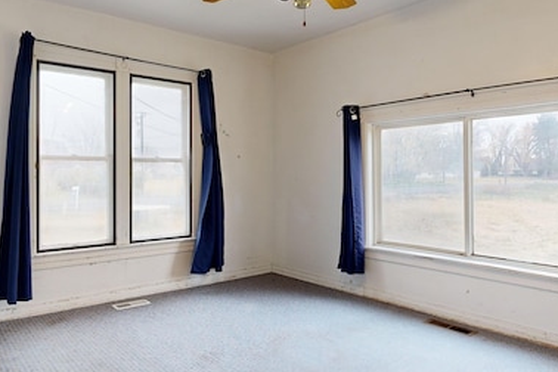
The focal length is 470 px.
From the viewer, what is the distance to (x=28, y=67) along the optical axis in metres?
3.66

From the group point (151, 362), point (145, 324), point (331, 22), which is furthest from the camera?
point (331, 22)

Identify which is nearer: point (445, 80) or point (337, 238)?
point (445, 80)

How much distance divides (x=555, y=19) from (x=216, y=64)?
3186 mm

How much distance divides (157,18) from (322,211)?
2.50 m

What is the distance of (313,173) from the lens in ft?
16.4

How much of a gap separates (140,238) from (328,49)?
268 cm

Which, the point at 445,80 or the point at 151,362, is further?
the point at 445,80

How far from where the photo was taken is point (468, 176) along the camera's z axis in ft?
12.4

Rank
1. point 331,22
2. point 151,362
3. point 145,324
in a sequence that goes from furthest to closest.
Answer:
point 331,22 → point 145,324 → point 151,362

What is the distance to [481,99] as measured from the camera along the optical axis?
355 cm

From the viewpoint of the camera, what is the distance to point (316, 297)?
14.5ft

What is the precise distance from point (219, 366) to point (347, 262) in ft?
5.94

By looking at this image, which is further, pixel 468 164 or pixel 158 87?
pixel 158 87

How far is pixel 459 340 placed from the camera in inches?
130

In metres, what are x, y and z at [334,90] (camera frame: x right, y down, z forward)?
(0.57, -0.98, 4.72)

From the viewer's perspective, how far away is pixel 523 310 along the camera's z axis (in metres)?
3.36

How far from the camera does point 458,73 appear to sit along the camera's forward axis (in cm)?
369

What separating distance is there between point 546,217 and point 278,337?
2.11m

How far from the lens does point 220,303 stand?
4.26 metres

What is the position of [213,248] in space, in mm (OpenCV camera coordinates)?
(-672, 638, 4820)

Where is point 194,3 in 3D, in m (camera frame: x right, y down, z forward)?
(-0.72, -1.56, 3.92)

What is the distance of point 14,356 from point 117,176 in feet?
5.76
